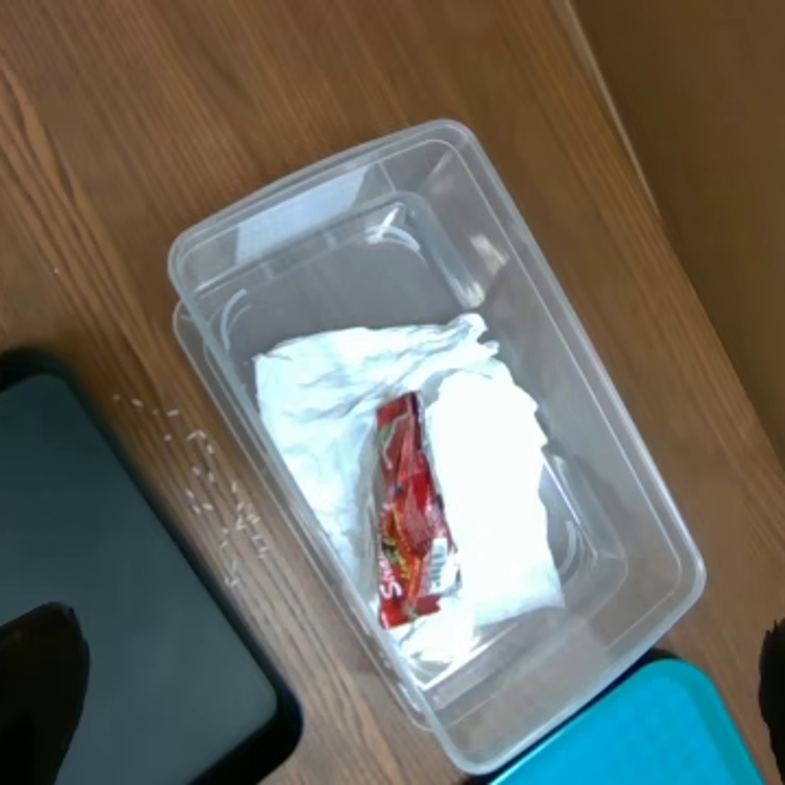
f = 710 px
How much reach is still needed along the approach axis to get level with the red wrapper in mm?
255

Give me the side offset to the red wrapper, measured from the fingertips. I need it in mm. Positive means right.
-6

